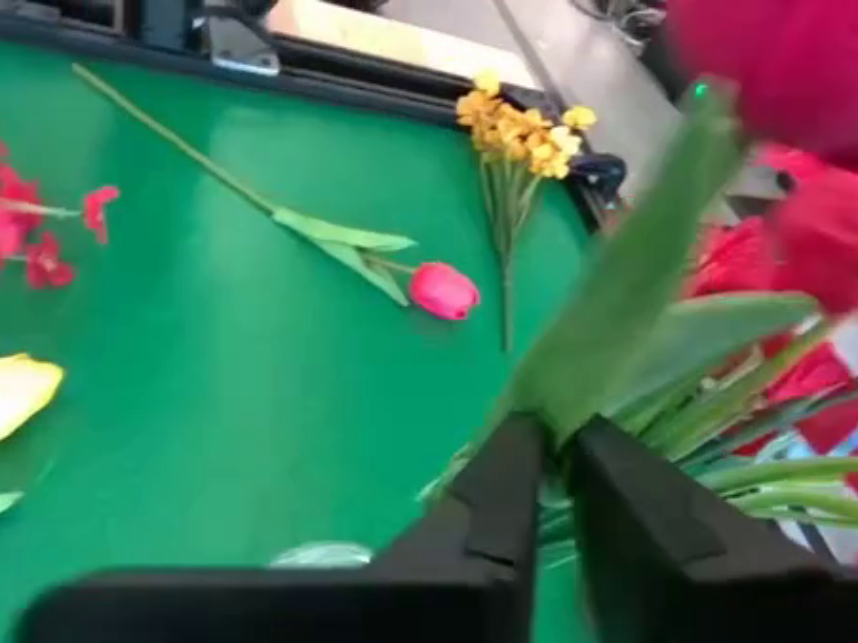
Compared with the jaws, the red bloom seen at <50, 272> is off to the left.
The red tulip seen at <442, 288> lies roughly 0.331 meters from the fingertips.
The axial distance from the jaws to the red bloom seen at <50, 272> is 0.241 meters.
